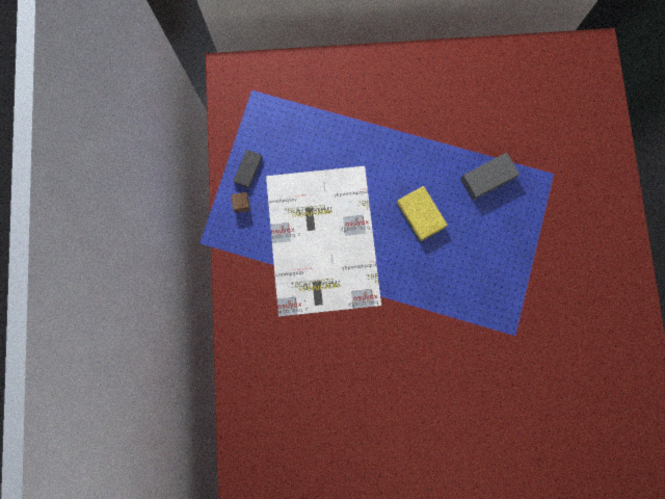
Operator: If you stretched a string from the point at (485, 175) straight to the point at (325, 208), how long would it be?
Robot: 33.7 cm.
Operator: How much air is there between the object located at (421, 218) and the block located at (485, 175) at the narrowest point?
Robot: 7.9 cm.
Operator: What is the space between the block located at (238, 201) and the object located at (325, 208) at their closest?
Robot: 3.9 cm.
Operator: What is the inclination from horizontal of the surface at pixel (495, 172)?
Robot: 0°.
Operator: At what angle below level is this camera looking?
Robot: 80°.
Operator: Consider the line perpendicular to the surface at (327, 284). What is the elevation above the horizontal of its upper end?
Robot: 90°.
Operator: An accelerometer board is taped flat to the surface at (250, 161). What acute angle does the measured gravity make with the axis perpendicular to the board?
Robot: 1°.
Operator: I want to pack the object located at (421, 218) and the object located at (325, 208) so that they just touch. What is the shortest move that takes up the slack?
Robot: 5.8 cm.
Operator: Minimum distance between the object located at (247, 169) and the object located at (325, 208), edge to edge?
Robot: 2.2 cm.
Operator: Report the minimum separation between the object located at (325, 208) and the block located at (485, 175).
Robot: 19.7 cm.
